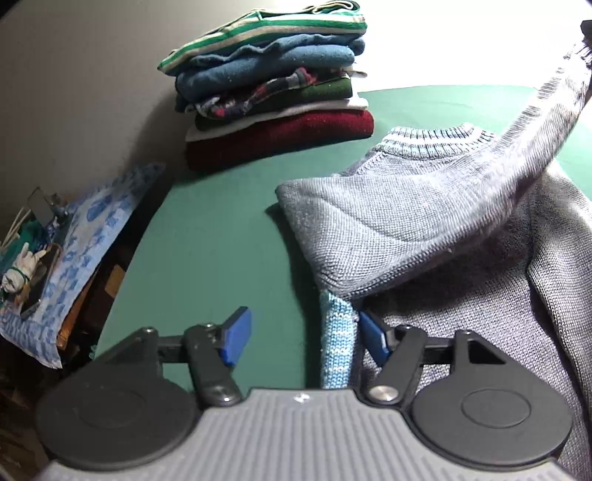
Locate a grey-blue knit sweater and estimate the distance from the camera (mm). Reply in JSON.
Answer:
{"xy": [437, 222], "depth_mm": 151}

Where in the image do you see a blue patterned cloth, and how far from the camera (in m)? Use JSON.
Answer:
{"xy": [78, 252], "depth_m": 0.350}

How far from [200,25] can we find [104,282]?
1.744 ft

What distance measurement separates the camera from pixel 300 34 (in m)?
0.26

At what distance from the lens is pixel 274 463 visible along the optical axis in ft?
0.13

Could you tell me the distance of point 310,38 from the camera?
26.0 centimetres

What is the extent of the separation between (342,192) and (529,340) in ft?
0.55

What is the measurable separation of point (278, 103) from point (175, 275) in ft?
0.76

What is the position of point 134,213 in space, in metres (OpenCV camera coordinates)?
(-0.353, -0.067, 0.494)

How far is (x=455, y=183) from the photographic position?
170 millimetres

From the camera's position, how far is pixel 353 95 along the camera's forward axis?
0.32 meters

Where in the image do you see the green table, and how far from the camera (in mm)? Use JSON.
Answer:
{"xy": [207, 241], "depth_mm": 263}

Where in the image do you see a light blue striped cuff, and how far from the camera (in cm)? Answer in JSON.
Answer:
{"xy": [339, 344], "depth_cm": 13.2}

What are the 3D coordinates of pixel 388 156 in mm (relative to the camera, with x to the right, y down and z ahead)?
(86, -93, 268)

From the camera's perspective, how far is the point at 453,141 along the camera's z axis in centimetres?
26.1

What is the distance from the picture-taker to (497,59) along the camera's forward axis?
40.8 centimetres

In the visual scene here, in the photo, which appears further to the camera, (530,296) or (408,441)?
(530,296)

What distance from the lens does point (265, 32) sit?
0.25 m

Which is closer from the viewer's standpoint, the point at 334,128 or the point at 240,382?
the point at 240,382

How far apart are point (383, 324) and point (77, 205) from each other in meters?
0.71

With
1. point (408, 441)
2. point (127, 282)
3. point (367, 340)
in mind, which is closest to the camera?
point (408, 441)
